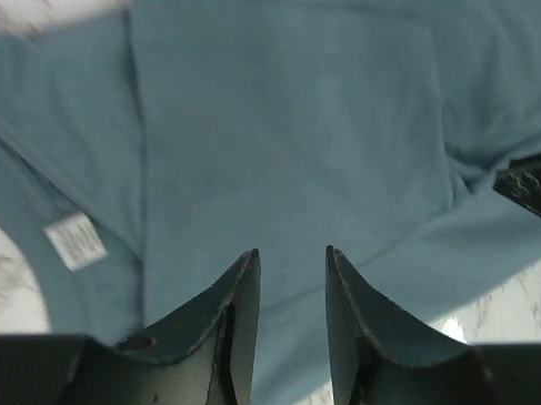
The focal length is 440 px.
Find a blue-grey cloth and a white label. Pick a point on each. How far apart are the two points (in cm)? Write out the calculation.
Blue-grey cloth: at (339, 103), depth ≈ 28.2 cm
White label: at (78, 243), depth ≈ 23.7 cm
Gap across the image ≈ 17.1 cm
Depth gap = 28.2 - 23.7 = 4.5 cm
Total distance = sqrt(gap across the image^2 + depth gap^2) = sqrt(17.1^2 + 4.5^2) = 17.7 cm
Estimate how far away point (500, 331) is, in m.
0.362
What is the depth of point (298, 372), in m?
0.298
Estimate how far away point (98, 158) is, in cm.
23.5
